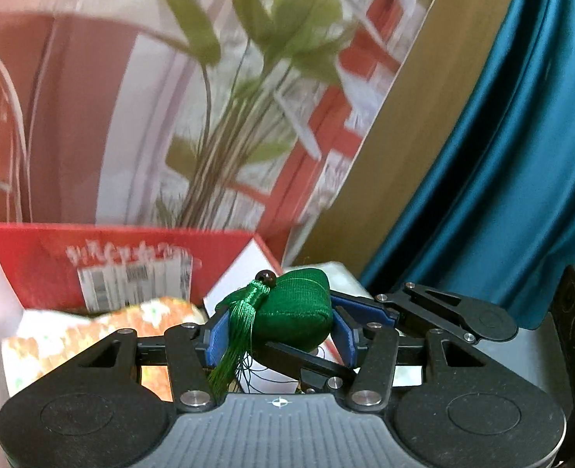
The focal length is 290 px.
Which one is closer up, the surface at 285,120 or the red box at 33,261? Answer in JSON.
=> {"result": "red box at 33,261"}
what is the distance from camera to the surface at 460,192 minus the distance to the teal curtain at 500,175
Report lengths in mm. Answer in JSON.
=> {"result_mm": 118}
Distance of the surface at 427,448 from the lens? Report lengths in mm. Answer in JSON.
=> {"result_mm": 40}
